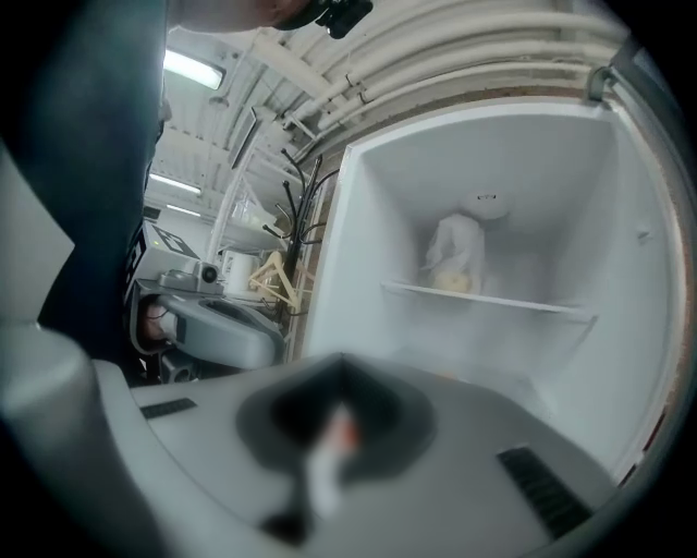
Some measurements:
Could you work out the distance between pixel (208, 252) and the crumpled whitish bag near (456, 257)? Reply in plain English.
Around 41.4 inches, point to point.
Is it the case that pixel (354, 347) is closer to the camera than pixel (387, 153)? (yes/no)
no
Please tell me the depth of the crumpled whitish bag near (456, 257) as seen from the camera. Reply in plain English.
Close to 13.9 inches.
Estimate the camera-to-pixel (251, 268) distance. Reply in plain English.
I'd estimate 42.9 inches.
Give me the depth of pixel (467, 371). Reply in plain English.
Pixel (467, 371) sits about 16.2 inches away.
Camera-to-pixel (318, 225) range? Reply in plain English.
About 29.2 inches from the camera.
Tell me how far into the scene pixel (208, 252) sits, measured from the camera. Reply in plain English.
About 27.7 inches.
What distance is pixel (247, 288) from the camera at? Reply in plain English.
Pixel (247, 288) sits about 42.5 inches away.
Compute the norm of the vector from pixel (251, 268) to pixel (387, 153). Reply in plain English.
45.4 inches
